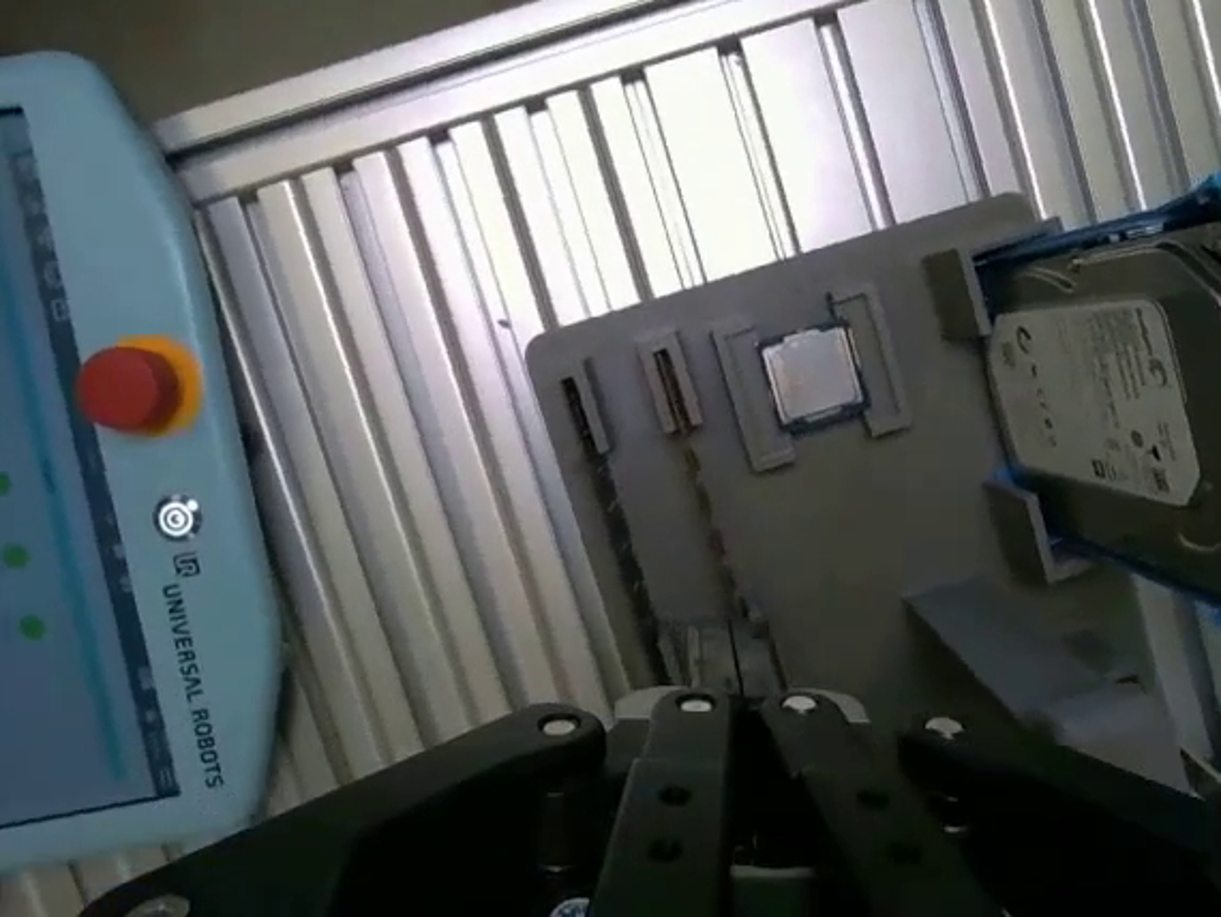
Question: After rotating the image 180 degrees, is the small square silver chip at [815, 378] on the left or right of the light blue teach pendant?
Answer: left

Question: Suppose the planner mirrors the frame horizontally. Which side, right or left, holds the light blue teach pendant?
Answer: right

Question: A cursor meant for the ram was placed on the small square silver chip at [815, 378] by mistake. Which direction, as seen in this photo, corrects it: right or left?
Answer: left

Question: The ram is not as close as the hard drive to which side edge of the photo, right or left?
Answer: right

